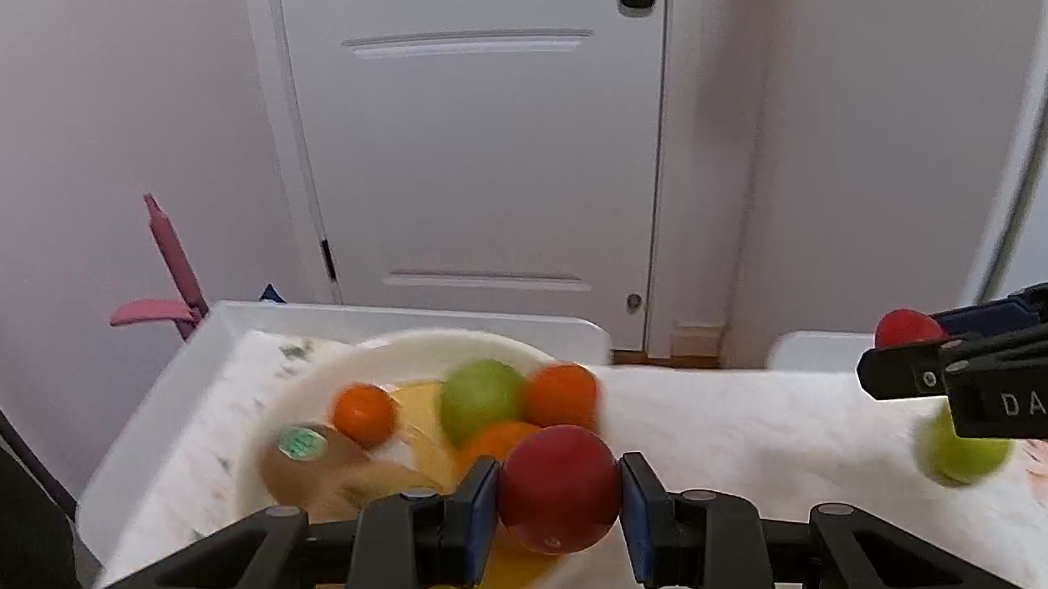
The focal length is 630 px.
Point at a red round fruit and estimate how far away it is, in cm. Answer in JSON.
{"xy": [560, 486], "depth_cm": 13.3}
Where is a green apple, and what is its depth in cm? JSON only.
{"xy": [480, 398], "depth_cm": 30.6}
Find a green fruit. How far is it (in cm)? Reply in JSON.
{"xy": [961, 457], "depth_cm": 29.2}
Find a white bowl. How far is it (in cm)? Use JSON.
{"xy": [295, 394], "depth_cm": 33.4}
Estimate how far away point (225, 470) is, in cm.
31.3
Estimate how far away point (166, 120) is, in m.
0.84
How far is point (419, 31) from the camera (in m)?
1.07
